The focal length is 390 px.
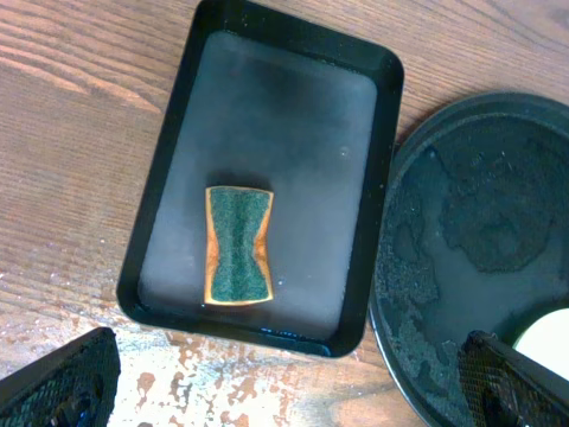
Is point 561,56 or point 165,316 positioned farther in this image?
point 561,56

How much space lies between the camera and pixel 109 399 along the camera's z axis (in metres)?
0.093

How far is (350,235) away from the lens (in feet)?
1.154

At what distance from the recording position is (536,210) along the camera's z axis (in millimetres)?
393

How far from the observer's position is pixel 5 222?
0.297m

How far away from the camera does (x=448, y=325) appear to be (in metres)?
0.355

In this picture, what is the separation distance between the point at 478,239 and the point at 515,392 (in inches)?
13.21

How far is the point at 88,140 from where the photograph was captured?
12.52 inches

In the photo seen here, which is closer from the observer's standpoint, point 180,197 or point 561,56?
point 180,197

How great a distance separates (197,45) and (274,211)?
0.540ft

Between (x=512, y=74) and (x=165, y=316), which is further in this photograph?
(x=512, y=74)

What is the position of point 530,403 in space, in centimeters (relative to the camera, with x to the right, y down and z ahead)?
(4.4, 3.4, 6.8)

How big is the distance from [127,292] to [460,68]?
39.3 centimetres

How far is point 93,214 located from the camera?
1.019 ft

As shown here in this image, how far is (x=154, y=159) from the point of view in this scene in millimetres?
322

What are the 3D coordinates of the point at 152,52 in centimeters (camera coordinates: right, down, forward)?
(-11.7, -14.2, 34.0)

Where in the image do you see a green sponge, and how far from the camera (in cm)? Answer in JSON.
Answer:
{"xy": [237, 243], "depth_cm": 30.2}

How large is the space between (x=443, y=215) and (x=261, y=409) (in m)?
0.242
